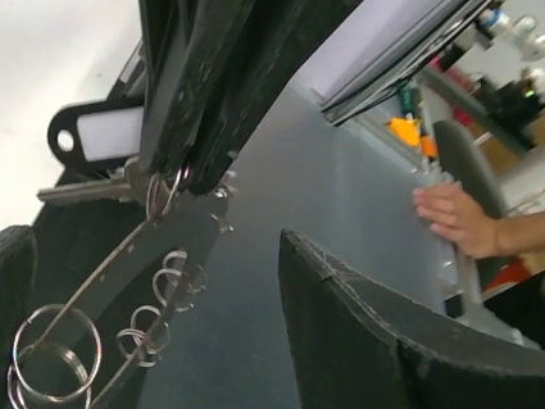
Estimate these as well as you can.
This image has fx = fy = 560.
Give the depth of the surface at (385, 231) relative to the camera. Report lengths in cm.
~77.8 cm

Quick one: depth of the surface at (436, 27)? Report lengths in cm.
~73.4 cm

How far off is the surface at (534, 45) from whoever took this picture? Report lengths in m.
~1.274 m

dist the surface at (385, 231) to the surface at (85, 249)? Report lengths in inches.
~17.7 in

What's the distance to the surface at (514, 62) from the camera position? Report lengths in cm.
~137.6 cm

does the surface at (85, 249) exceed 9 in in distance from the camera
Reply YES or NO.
YES

